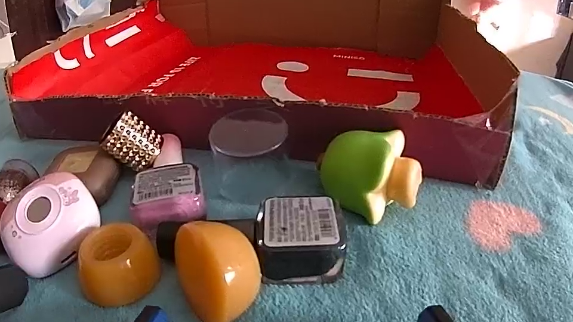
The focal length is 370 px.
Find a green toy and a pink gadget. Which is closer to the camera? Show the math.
Green toy: at (366, 174), depth ≈ 16.0 cm
Pink gadget: at (47, 220), depth ≈ 13.7 cm
Compare the depths: 13.7 < 16.0
Answer: pink gadget
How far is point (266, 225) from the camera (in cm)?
14.2
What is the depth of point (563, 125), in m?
0.283
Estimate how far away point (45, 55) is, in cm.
24.8
